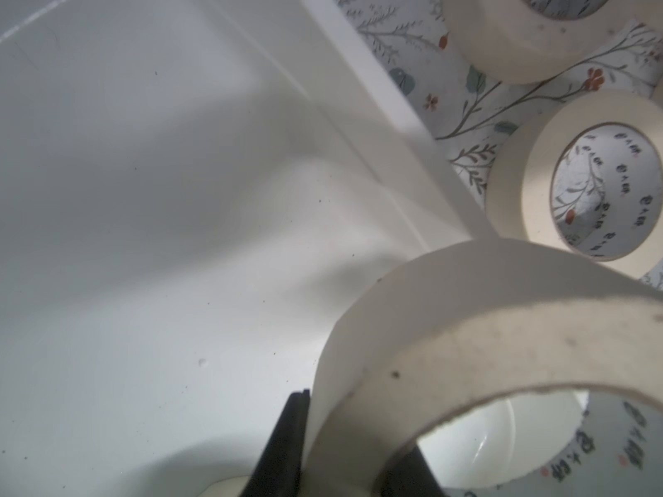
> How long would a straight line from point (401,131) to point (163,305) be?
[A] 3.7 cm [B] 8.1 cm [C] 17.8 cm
C
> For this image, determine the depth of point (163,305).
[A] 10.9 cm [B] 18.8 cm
B
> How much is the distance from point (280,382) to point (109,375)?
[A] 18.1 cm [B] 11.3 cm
B
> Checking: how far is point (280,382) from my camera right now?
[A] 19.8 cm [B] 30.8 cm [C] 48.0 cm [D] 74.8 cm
A
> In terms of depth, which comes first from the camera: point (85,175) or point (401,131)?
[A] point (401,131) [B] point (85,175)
A
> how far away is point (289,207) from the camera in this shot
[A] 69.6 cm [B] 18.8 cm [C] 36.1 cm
B
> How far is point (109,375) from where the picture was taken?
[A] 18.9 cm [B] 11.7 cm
A
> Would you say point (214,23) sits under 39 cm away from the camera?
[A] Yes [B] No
A
